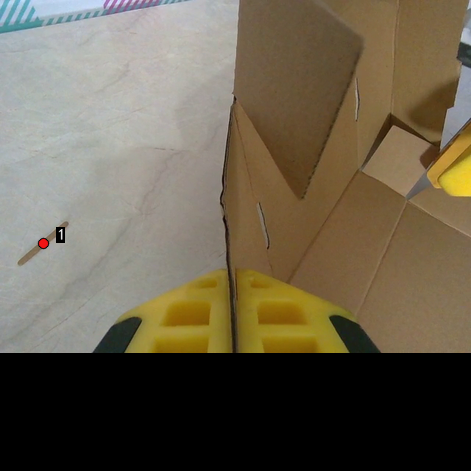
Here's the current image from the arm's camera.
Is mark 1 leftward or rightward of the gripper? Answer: left
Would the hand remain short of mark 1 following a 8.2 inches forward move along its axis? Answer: nope
